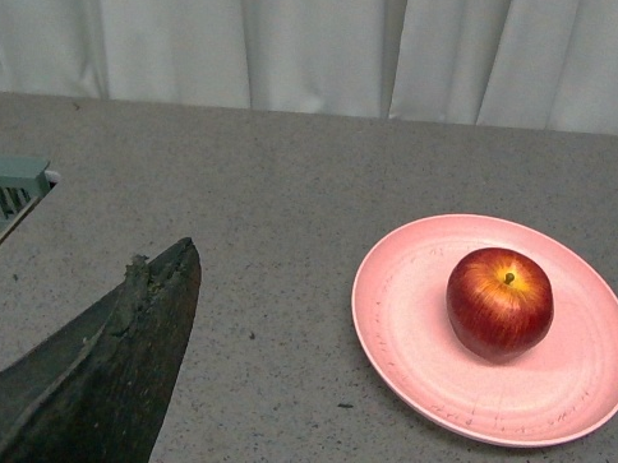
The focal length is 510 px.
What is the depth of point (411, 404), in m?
0.341
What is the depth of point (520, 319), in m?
0.360
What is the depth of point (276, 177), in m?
0.597
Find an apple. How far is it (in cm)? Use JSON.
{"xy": [502, 302], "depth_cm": 36.4}
